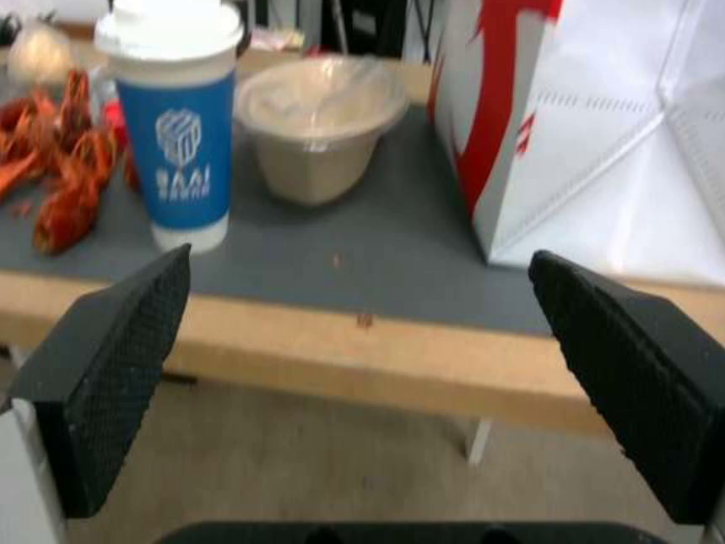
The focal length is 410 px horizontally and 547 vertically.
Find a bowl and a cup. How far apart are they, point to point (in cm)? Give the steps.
Bowl: at (316, 158), depth ≈ 31.9 cm
Cup: at (170, 35), depth ≈ 23.6 cm
Gap across the image ≈ 9.3 cm
Depth gap = 31.9 - 23.6 = 8.3 cm
Straight-line distance = √(gap across the image² + depth gap²) = √(9.3² + 8.3²) = 12.5 cm
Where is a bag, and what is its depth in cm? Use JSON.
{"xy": [577, 106], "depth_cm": 25.4}
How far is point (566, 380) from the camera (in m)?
0.219
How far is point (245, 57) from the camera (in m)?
0.768
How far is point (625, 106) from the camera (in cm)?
25.4
